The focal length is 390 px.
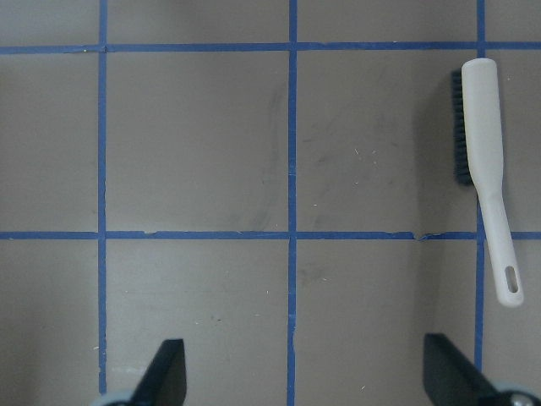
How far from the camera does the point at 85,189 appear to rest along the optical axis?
1.651 feet

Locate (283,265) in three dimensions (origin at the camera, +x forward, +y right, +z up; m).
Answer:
(0.501, 0.015, -0.078)

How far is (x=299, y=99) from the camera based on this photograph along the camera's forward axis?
19.50 inches

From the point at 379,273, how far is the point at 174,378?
406 millimetres

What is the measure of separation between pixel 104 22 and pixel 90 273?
32.2 centimetres

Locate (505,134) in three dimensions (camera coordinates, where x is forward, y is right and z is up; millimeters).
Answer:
(491, 294, 88)

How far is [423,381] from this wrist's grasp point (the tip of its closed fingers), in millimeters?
47

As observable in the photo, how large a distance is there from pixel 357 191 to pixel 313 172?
0.062 m

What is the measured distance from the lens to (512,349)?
49.8 centimetres

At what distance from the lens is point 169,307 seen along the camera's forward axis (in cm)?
50.5

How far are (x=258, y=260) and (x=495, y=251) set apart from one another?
27.1 cm

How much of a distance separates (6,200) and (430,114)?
55.4 centimetres

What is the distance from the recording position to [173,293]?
1.656 ft

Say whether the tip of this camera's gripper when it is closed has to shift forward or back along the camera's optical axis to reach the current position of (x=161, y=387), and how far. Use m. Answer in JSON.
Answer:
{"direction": "back", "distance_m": 0.045}

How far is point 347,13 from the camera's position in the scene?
491mm

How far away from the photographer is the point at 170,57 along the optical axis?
49.7cm

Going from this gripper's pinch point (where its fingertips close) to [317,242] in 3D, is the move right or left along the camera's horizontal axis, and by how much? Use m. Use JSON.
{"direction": "right", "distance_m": 0.046}

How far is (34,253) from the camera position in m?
0.507

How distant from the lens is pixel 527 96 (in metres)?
0.489

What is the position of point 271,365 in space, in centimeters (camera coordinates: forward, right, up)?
(50.5, 0.0, -20.8)

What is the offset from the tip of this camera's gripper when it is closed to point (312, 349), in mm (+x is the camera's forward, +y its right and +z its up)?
(343, 40, -129)

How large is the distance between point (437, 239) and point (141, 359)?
41.0cm
